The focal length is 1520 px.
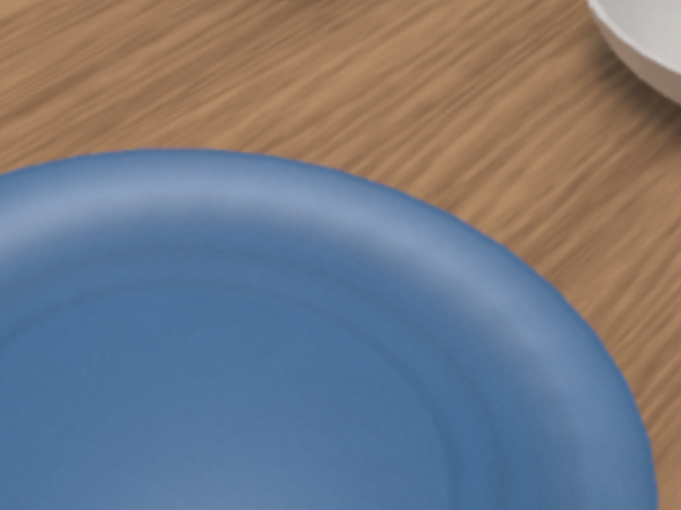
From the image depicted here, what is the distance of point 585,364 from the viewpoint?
0.40 m

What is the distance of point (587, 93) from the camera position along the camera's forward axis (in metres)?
0.53

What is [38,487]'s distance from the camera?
14.34 inches

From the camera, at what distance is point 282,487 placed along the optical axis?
1.228ft

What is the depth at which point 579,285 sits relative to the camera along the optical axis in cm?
45.3

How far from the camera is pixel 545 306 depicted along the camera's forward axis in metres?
0.42

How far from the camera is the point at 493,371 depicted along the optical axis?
1.328 feet

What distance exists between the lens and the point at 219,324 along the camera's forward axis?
417 millimetres
